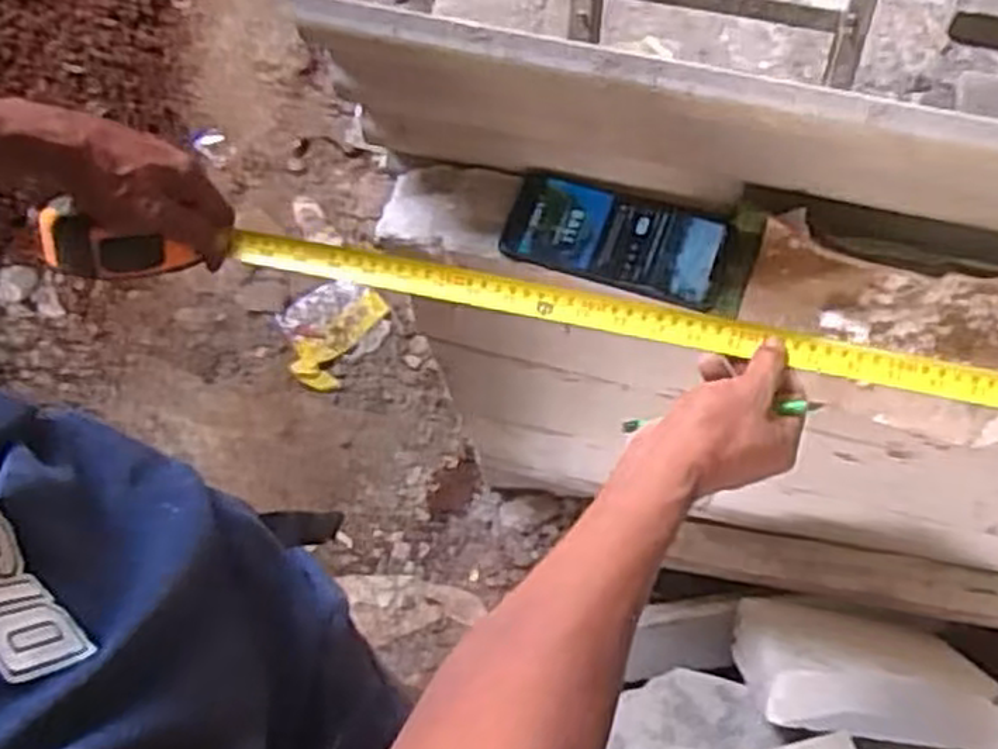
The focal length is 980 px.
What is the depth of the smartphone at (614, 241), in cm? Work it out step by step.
Edge pixels: (511, 209), (720, 266)
Actual size across the view ≈ 15.7 cm
Size in the image = √((720 - 511)² + (266 - 209)²) = 217 px
Distance = focal length · actual size / size in the image = 980 · 15.7 / 217 = 70.9 cm
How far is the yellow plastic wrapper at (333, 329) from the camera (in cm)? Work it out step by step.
Edge pixels: (275, 316), (390, 316)
Actual size across the view ≈ 18.9 cm
Size in the image = 390 - 275 = 115 px
Distance = focal length · actual size / size in the image = 980 · 18.9 / 115 = 161.1 cm
